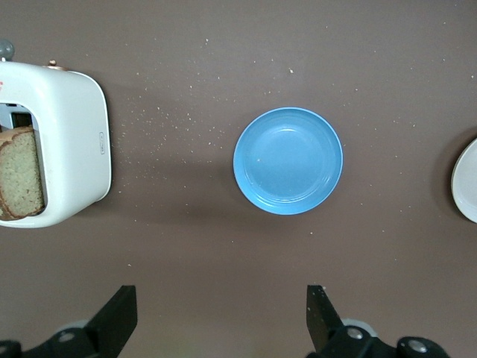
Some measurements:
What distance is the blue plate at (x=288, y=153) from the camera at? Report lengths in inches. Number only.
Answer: 21
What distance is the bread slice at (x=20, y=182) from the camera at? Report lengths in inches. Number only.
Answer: 14
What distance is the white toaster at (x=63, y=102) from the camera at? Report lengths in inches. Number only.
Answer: 15
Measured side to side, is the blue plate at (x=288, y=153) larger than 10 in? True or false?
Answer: false
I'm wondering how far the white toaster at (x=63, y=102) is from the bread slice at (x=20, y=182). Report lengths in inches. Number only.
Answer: 5
